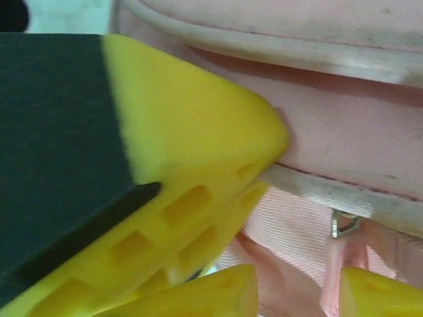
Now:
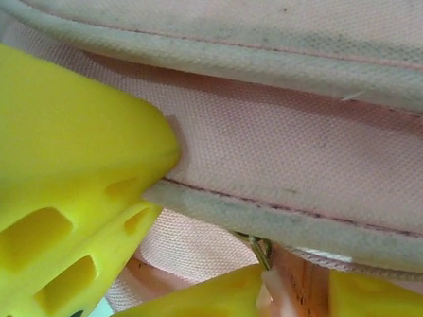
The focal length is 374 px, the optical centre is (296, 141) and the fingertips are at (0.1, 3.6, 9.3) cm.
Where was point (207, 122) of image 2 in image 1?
[311, 113]
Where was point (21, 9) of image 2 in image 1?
[151, 16]
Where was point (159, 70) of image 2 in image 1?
[270, 67]
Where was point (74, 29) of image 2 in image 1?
[196, 32]
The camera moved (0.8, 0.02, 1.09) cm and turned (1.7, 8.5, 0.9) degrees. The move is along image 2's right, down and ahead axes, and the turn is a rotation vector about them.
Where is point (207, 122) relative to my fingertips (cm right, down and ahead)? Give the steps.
Same point in image 1: (311, 113)
Lens distortion: small
Corrected for the turn = (311, 113) rotated by (-1.7, -8.5, -0.9) degrees = (255, 124)
Disparity in x = 255 - 207 = 48 px
Pixels from centre = 255 - 296 = -41 px
Depth = (focal length * move right - pixels from centre * move ahead) / disparity = (374 * 0.8 - (-41) * 1.09) / 48 = (299.2 - (-44.69)) / 48 = 343.89 / 48 = 7.2 cm
Right of the camera = (x - centre x) * depth / focal length = (207 - 296) * 7.2 / 374 = -1.7 cm
Down from the camera = (y - centre y) * depth / focal length = (122 - 141) * 7.2 / 374 = -0.4 cm
Offset = (right, down, depth) - fingertips = (-1.7, -0.4, 7.2) - (0.1, 3.6, 9.3) = (-1.8, -4.0, -2.1) cm
Would the fingertips close on that exact spot? no
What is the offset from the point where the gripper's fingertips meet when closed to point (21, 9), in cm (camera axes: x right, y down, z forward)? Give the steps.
Same point in image 1: (151, 16)
Lens distortion: small
Corrected for the turn = (151, 16) rotated by (-1.7, -8.5, -0.9) degrees = (83, 22)
Disparity in x = 83 - 21 = 62 px
Pixels from centre = 83 - 296 = -213 px
Depth = (focal length * move right - pixels from centre * move ahead) / disparity = (374 * 0.8 - (-213) * 1.09) / 62 = (299.2 - (-232.17)) / 62 = 531.37 / 62 = 8.6 cm
Right of the camera = (x - centre x) * depth / focal length = (21 - 296) * 8.6 / 374 = -6.3 cm
Down from the camera = (y - centre y) * depth / focal length = (9 - 141) * 8.6 / 374 = -3.0 cm
Offset = (right, down, depth) - fingertips = (-6.3, -3.0, 8.6) - (0.1, 3.6, 9.3) = (-6.4, -6.6, -0.7) cm
Would the fingertips close on that exact spot? no
